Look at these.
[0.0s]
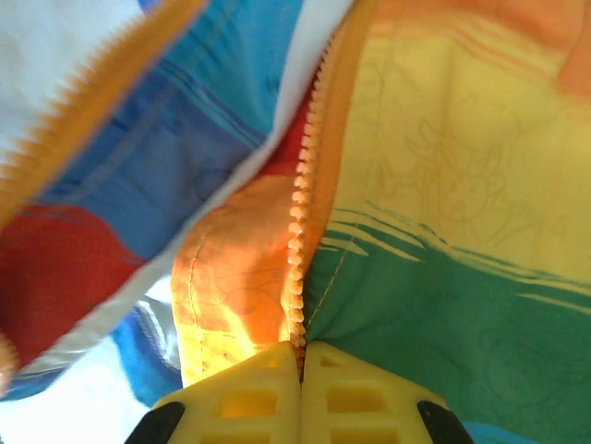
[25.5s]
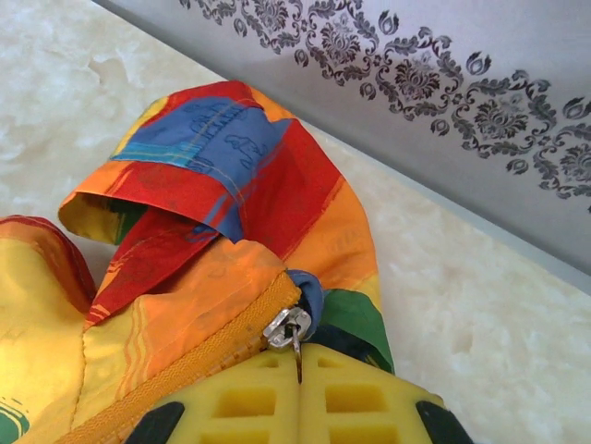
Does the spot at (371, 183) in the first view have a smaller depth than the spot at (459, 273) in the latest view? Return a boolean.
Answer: True
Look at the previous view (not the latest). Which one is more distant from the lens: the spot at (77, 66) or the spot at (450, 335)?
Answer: The spot at (77, 66)
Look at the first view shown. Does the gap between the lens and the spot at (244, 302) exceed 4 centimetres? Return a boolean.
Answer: True
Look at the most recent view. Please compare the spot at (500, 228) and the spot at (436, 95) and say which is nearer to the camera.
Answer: The spot at (436, 95)
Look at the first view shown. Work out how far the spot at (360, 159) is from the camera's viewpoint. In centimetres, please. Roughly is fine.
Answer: 11 centimetres
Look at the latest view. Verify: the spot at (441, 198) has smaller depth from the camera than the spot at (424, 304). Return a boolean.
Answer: False
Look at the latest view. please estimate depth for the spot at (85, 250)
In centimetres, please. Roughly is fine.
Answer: 25 centimetres
